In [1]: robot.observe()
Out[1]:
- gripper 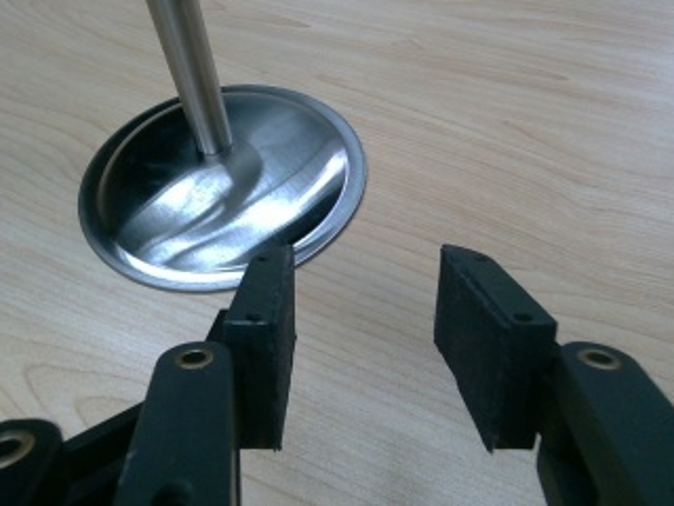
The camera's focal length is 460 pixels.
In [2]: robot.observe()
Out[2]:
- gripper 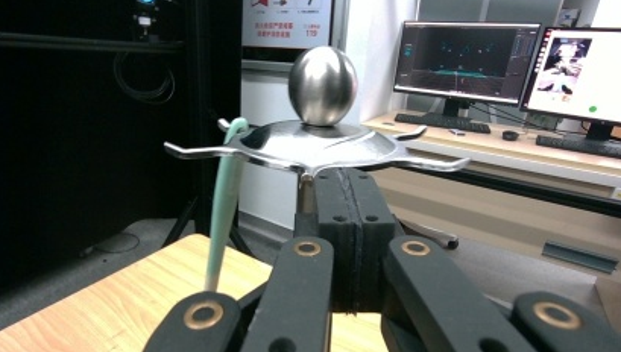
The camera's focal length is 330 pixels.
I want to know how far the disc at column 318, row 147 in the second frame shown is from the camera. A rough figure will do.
approx. 14 cm

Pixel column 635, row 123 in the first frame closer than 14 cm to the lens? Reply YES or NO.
NO

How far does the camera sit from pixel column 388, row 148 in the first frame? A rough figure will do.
approx. 25 cm

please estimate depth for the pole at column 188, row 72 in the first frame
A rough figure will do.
approx. 19 cm

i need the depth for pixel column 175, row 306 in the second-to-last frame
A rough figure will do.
approx. 19 cm

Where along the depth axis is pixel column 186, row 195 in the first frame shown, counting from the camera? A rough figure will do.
approx. 22 cm

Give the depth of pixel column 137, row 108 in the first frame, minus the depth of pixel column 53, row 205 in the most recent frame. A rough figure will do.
-111 cm

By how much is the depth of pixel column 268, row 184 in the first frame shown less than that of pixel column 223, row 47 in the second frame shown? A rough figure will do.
127 cm

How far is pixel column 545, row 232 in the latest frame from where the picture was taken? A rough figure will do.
approx. 123 cm

